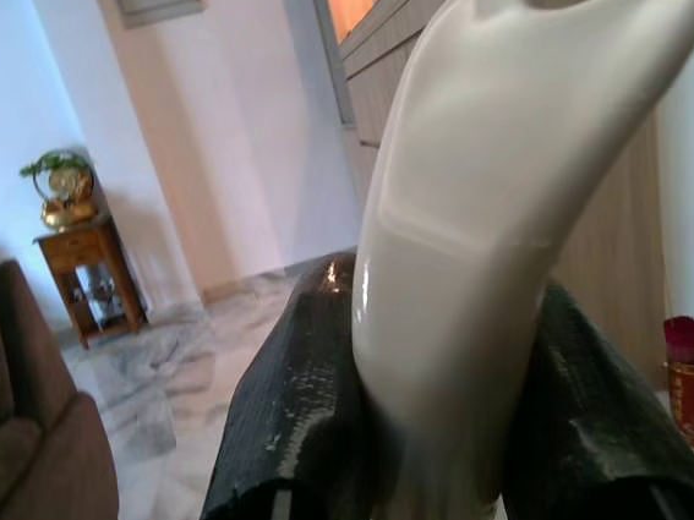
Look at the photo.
Please tell me the depth of the spot at (479, 439) as seen from the camera. I need it in cm. -> 6.2 cm
Find out if the spot at (404, 442) is farther than 10 cm from the camera
(Y/N) -> N
Measure the spot at (404, 442) to the spot at (419, 419), straight line. I need it in cm. -> 0.5 cm
Quick one: depth of the spot at (409, 359)? I need it in cm. -> 6.0 cm
I'd like the distance from the camera to the spot at (348, 377). I need it in cm. -> 6.3 cm
Estimate how far from the lens the spot at (507, 441) is. I need it in cm. -> 6.4 cm
how about the spot at (419, 419), is it farther than 3 cm from the camera
(Y/N) -> Y
how far the spot at (507, 441) from the spot at (479, 439)
I need it in cm. -> 0.4 cm
